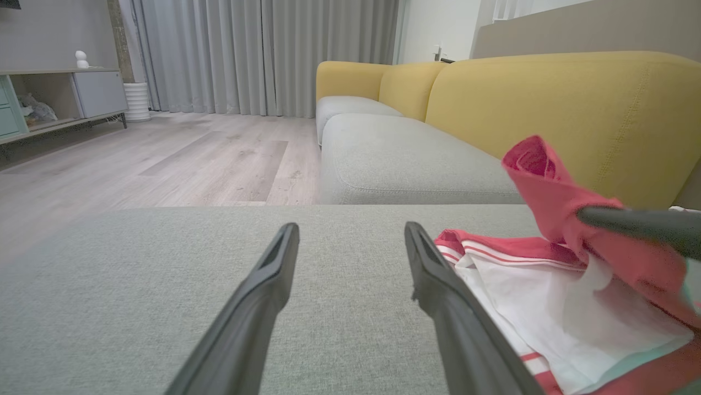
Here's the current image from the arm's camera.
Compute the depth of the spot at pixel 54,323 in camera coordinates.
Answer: 0.19 m
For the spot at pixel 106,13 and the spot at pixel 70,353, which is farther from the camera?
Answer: The spot at pixel 106,13
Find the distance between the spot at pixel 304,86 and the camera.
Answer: 3.39 m
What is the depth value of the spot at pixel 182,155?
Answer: 1.75 m
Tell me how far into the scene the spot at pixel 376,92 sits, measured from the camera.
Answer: 2.63 m
